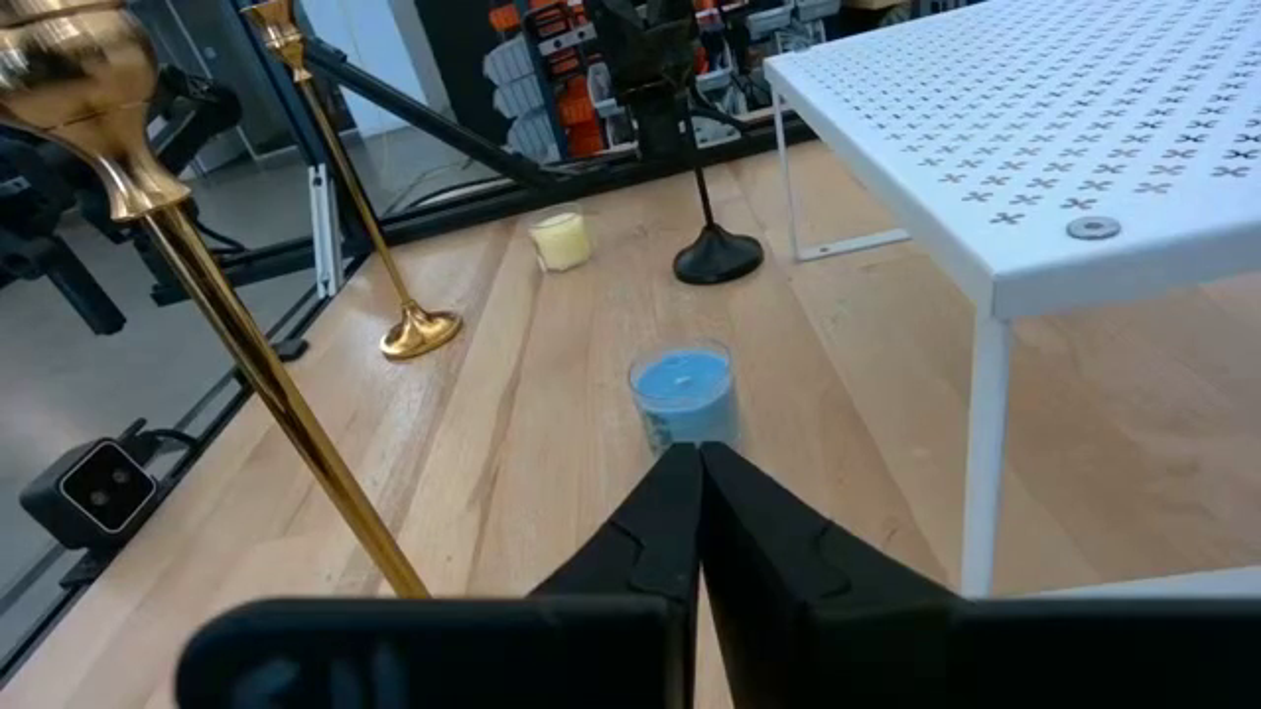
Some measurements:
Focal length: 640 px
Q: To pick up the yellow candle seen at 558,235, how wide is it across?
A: 4.4 cm
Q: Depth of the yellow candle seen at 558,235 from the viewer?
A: 54.4 cm
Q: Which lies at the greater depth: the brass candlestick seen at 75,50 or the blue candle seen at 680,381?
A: the blue candle
